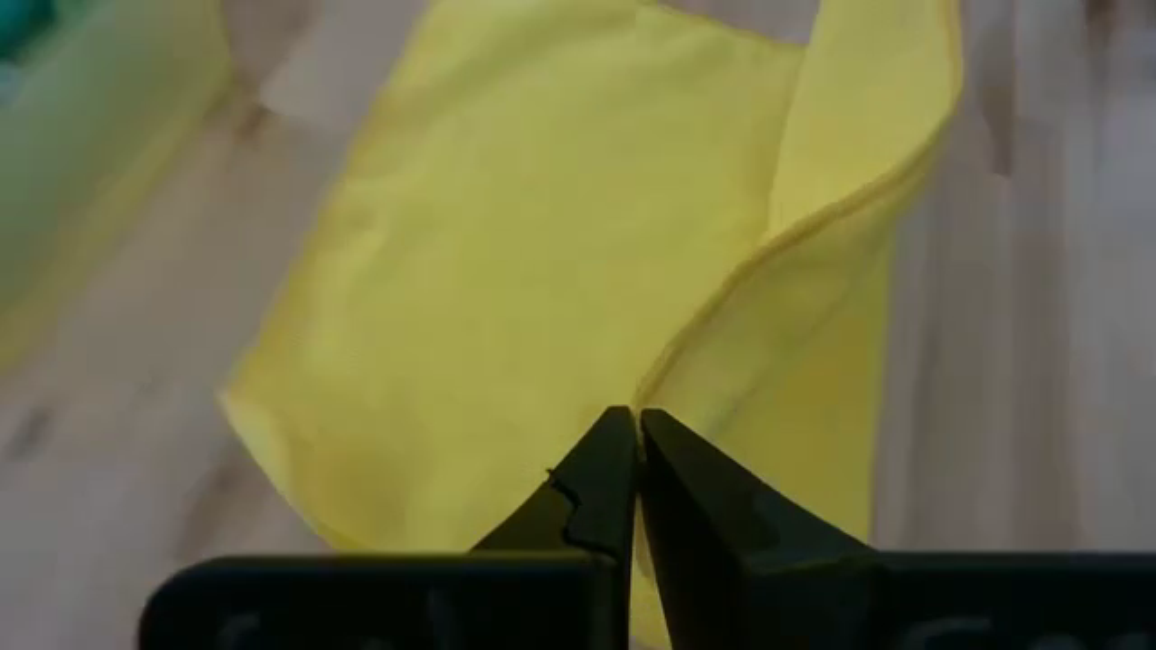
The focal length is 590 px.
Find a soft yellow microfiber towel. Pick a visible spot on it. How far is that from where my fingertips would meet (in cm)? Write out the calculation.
Where the fingertips would meet: pixel (637, 433), depth ≈ 11.0 cm
Soft yellow microfiber towel: pixel (636, 172), depth ≈ 26.6 cm
Forward = object depth − fingertip depth = 26.6 − 11.0 = 15.6 cm
Right of the fingertips ≈ 1.4 cm
Down from the fingertips ≈ -9.1 cm
Total distance = √(forward² + right² + down²) = √(15.6² + 1.4² + (-9.1)²) = 18.1 cm
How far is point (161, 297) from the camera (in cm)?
21.5
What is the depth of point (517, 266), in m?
0.24
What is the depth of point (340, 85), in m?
0.26
